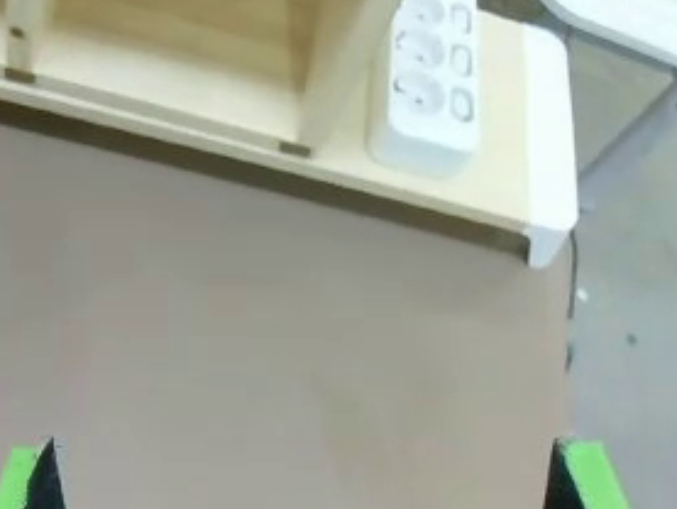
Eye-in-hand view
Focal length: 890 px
The surface at x=86, y=407 is at a depth of 52.9 cm.
The straight-line distance between the surface at x=592, y=385 and the surface at x=252, y=77 is 135.8 cm.
The front-to-back separation from the surface at x=252, y=150 back to the surface at x=592, y=385 is 116.9 cm.
The estimated depth of the surface at x=551, y=329 from the camera is 66.3 cm.
Taking depth into account, the surface at x=267, y=177 and the surface at x=551, y=329 are 24.3 cm apart.
The estimated depth of the surface at x=252, y=77 from the camera is 59.2 cm.
The surface at x=252, y=150 and the surface at x=233, y=429 sit about 18.4 cm from each other.
The camera is separated from the surface at x=233, y=429 by 55.3 cm.
